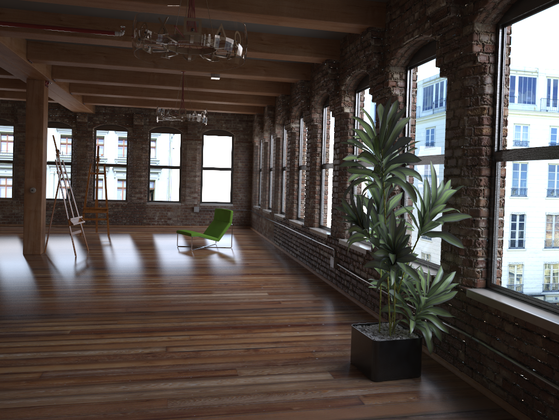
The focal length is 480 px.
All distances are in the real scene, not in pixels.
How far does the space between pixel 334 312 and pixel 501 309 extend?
239 centimetres

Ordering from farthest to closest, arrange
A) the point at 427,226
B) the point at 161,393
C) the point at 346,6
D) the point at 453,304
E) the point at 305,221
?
the point at 305,221, the point at 346,6, the point at 453,304, the point at 427,226, the point at 161,393

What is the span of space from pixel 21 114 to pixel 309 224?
29.5 ft

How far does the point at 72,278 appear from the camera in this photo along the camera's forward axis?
6.74 m

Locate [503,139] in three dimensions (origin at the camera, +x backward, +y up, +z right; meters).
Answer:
(-3.62, 0.36, 1.67)

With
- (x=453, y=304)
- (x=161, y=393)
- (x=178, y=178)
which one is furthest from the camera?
(x=178, y=178)

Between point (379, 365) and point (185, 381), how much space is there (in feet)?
4.66

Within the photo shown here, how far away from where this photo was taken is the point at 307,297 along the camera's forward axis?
6.09 m

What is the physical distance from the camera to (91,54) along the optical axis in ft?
24.0

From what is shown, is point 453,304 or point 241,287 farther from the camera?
point 241,287

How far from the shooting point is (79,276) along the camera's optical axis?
6.89 meters

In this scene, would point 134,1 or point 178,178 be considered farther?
point 178,178

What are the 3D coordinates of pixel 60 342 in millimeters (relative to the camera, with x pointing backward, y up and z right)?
(-4212, -1343, -1909)

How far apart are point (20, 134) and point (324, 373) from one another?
1205 cm

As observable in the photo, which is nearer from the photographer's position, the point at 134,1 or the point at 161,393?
the point at 161,393

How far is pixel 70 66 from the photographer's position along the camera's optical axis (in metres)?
8.61

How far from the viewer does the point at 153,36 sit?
122 inches

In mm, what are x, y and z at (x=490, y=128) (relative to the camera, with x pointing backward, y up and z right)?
(-3679, 447, 1605)

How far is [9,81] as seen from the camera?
9.74 m

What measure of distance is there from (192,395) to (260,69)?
567cm

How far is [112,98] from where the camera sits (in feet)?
37.9

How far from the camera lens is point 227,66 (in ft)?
12.3

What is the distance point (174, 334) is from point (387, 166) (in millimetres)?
2530
